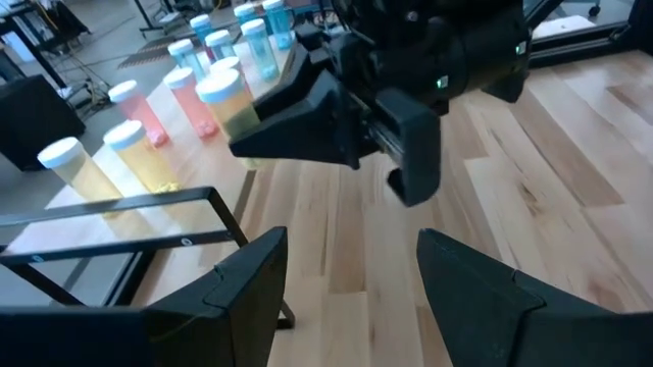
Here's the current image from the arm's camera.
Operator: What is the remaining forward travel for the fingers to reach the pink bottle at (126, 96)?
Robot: 20.5 cm.
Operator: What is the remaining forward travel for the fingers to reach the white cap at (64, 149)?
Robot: 12.4 cm.
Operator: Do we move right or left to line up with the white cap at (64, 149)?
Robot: Left.
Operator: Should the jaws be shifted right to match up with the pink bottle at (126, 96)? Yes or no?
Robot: No.
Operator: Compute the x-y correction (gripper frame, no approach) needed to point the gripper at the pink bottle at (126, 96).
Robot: 19.2 cm left / 3.1 cm up.
